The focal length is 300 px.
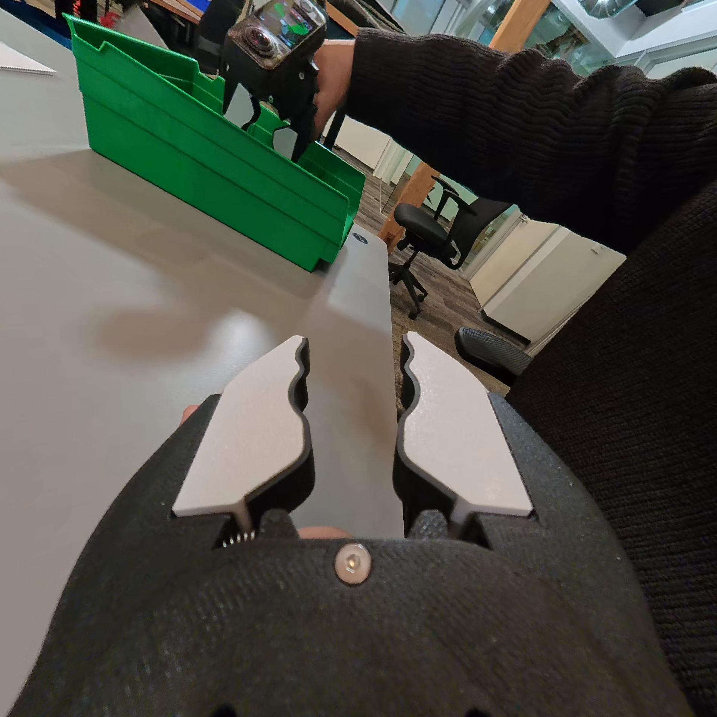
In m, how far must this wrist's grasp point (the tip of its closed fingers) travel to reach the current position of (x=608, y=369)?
0.21

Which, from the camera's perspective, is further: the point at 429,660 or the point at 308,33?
the point at 308,33

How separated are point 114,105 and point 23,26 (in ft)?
1.40

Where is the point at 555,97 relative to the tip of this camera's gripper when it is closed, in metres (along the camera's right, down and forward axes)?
(0.181, -0.228, 0.131)

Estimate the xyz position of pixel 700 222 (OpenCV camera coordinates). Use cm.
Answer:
(24.0, -9.6, 21.1)

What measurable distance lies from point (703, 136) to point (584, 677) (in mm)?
391

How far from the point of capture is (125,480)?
144 mm

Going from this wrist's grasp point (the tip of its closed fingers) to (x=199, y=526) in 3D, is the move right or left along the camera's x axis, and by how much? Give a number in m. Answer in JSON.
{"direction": "left", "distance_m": 0.030}

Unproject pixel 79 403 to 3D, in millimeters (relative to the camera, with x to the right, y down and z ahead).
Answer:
(-145, 23, 156)

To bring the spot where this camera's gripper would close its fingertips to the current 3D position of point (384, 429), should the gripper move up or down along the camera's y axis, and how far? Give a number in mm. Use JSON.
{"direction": "down", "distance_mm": 71}

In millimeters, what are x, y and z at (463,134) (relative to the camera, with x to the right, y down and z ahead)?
(110, -233, 313)

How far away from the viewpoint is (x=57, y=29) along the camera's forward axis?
6.106 feet

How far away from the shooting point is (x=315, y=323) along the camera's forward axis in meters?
0.31

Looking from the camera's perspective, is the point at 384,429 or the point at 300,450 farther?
the point at 384,429

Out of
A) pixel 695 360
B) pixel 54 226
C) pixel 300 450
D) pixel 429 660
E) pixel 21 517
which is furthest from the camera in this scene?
pixel 54 226

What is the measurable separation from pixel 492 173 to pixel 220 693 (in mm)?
408

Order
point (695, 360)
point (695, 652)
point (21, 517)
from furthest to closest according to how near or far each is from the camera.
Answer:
1. point (695, 360)
2. point (695, 652)
3. point (21, 517)

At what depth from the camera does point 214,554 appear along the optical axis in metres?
0.05

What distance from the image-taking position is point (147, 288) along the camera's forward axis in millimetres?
232

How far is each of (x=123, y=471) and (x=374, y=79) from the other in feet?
1.37

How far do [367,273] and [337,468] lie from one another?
1.136 ft

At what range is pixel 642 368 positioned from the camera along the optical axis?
0.685 feet

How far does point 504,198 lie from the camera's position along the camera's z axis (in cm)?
34.5

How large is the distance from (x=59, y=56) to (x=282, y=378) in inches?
28.44

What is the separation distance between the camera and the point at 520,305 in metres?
2.98

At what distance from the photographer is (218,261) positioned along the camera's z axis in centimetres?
30.2

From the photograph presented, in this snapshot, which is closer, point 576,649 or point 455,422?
point 576,649
